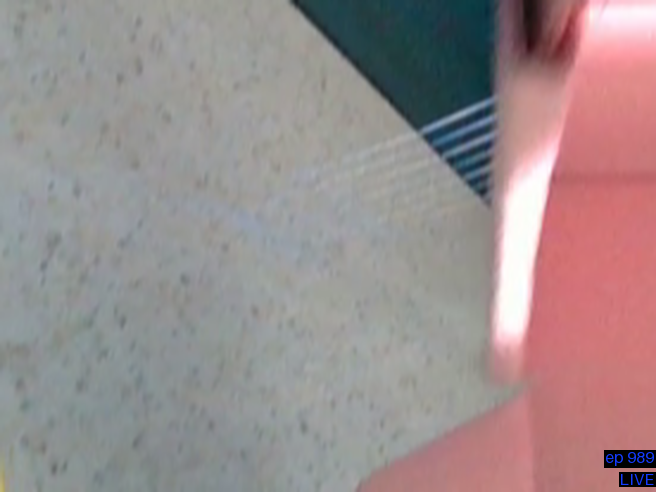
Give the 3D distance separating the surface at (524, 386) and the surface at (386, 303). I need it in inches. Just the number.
9.9
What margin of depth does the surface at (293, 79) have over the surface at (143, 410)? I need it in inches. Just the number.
6.7
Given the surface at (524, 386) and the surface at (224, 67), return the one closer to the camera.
surface at (524, 386)
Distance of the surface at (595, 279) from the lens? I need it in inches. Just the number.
7.1
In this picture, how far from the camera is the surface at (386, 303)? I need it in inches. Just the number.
16.9
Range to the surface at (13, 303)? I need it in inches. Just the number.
8.5
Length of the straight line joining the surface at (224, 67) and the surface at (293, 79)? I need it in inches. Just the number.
2.6
